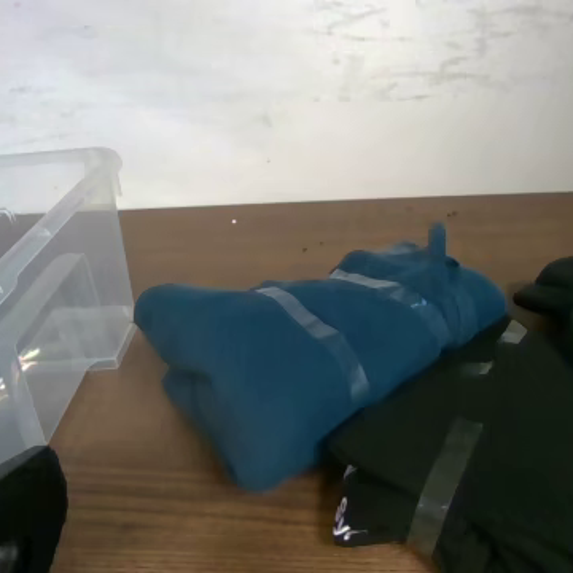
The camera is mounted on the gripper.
how far forward must the claw go to be level with the container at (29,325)
In cm, please. No need to be exact. Number only.
Answer: 15
Should you shift left or right to be lined up with the container?
Answer: left
How far ahead along the tool axis is the blue garment at (287,352) from the TCP, in cm? No need to be exact. Number only.
Answer: 15
